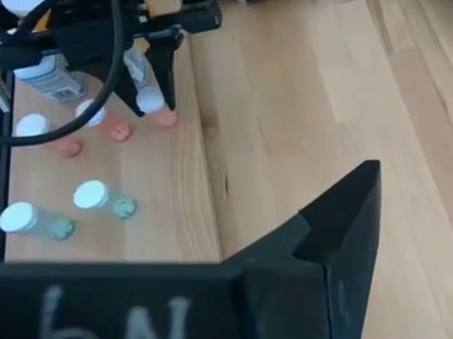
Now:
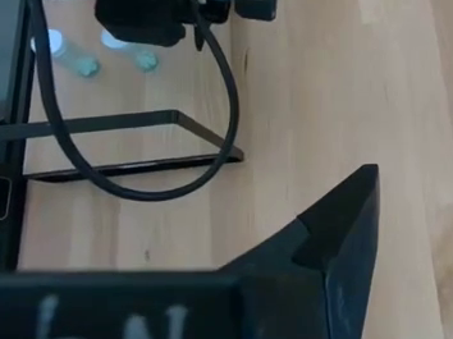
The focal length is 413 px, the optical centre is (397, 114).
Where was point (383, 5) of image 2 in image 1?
[353, 101]
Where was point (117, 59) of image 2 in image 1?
[92, 214]
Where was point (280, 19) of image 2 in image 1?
[254, 130]
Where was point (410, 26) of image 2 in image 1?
[383, 116]
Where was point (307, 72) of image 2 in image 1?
[289, 182]
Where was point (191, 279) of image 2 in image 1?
on the gripper
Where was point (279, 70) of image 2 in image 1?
[261, 187]
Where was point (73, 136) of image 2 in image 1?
hidden
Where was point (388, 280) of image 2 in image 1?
out of view
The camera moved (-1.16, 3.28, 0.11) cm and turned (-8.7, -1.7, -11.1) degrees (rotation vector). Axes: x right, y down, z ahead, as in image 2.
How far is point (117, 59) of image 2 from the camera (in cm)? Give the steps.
In image 1: (92, 214)
Lens distortion: too large to triangulate
Estimated depth ≈ 43.8 cm
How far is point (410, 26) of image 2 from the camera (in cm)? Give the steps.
In image 1: (383, 116)
Lens distortion: small
Corrected for the turn = (383, 116) rotated by (8.7, 1.7, 11.1) degrees = (401, 52)
Shift in y = 52 - 26 = 26 px
Pixels from centre = 52 - 114 = -62 px
Depth = (focal length × move down - pixels from centre × move ahead) / shift = (413 × 3.28 - (-62) × 0.11) / 26 = (1354.64 - (-6.82)) / 26 = 1361.46 / 26 = 52.4 cm
